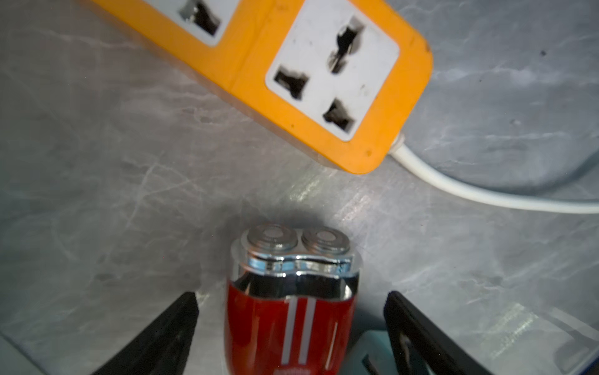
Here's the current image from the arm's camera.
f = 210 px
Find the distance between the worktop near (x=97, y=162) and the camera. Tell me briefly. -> Approximately 0.090 m.
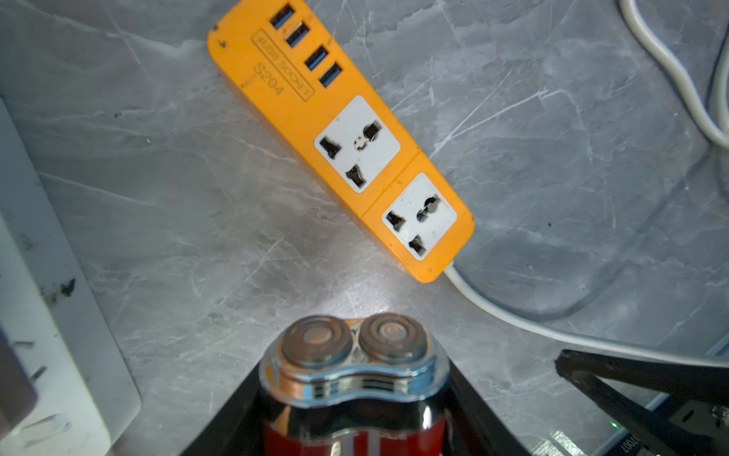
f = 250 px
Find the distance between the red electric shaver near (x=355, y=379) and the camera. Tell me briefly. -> Approximately 0.065 m.
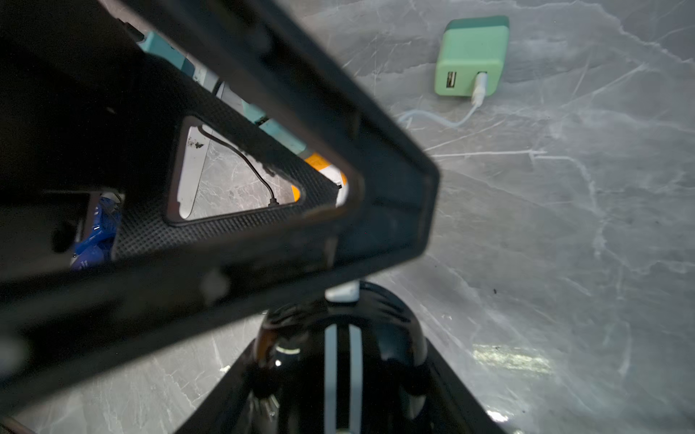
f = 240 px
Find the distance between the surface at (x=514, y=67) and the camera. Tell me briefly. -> Approximately 0.180 m.
